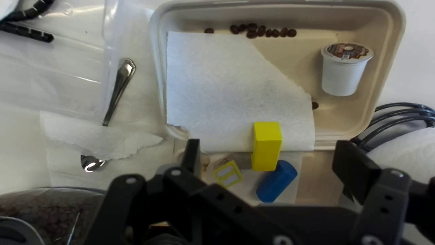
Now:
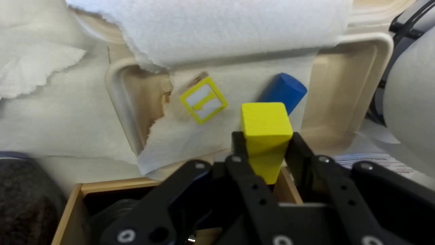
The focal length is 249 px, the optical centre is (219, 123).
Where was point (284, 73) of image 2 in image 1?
[283, 160]
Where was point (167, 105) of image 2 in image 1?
[204, 173]
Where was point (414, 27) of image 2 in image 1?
[367, 144]
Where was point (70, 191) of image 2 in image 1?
hidden
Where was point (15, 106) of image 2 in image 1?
[114, 163]
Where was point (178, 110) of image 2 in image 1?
[211, 177]
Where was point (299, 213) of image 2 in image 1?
on the gripper
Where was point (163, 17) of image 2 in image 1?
[211, 129]
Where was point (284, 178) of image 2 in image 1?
hidden
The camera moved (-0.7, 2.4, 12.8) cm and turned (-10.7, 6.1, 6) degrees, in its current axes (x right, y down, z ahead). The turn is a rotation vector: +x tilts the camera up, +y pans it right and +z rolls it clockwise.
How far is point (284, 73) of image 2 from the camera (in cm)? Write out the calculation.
Match in image 1: (283, 160)
Lens distortion: small
Corrected for the turn = (283, 160) rotated by (10.7, -6.1, -6) degrees = (256, 108)
Parallax in y = 108 - 73 = 35 px
Pixels from centre = 108 - 123 = -15 px
Depth = (focal length * move down - pixels from centre * move ahead) / parallax = (249 * 2.4 - (-15) * 12.8) / 35 = (597.6 - (-192)) / 35 = 789.6 / 35 = 22.6 cm
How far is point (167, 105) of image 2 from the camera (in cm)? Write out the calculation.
Match in image 1: (204, 173)
Lens distortion: small
Corrected for the turn = (204, 173) rotated by (10.7, -6.1, -6) degrees = (181, 129)
Parallax in y = 129 - 105 = 24 px
Pixels from centre = 129 - 123 = 6 px
Depth = (focal length * move down - pixels from centre * move ahead) / parallax = (249 * 2.4 - 6 * 12.8) / 24 = (597.6 - 76.8) / 24 = 520.8 / 24 = 21.7 cm
